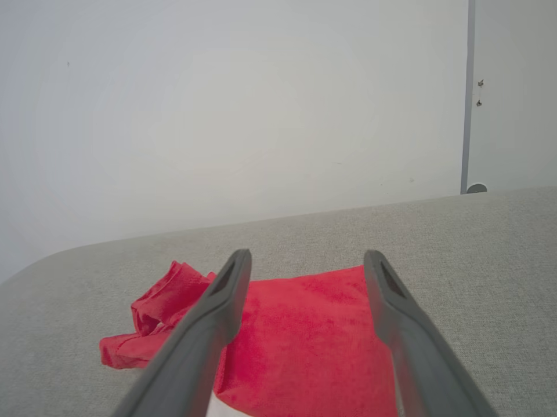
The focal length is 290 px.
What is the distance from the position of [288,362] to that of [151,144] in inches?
25.23

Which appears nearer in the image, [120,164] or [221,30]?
[221,30]

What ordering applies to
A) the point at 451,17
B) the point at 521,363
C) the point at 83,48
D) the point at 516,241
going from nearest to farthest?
1. the point at 521,363
2. the point at 516,241
3. the point at 451,17
4. the point at 83,48

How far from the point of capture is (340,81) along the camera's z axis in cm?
54.3

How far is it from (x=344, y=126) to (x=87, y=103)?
57.9cm

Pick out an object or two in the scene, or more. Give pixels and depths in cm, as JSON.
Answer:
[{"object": "garment", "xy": [304, 342], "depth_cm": 19.6}]

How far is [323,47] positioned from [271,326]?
0.50 metres

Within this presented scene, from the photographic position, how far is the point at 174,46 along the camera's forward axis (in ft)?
1.86

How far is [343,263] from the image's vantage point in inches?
12.53

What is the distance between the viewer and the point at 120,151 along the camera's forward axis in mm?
716

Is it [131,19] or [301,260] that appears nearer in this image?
[301,260]

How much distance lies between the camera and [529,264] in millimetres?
252

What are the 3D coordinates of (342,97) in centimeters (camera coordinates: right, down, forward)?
(12.8, -22.2, 55.6)

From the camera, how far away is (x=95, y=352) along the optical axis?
0.31m

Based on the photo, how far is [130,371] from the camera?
27.5cm

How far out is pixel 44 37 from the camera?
60.5 cm

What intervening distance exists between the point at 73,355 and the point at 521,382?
411 mm

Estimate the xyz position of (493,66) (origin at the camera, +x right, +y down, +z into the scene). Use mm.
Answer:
(390, -259, 474)
